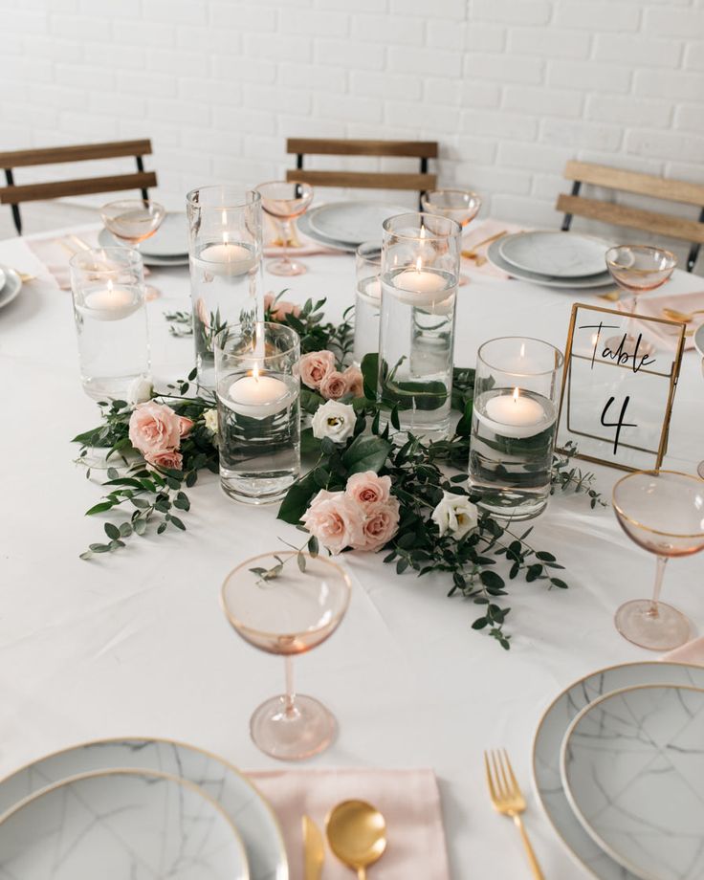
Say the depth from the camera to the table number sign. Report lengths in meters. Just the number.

1.63

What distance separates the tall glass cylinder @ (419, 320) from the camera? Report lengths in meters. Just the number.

1.64

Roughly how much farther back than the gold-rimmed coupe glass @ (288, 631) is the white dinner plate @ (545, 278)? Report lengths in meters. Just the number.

0.91

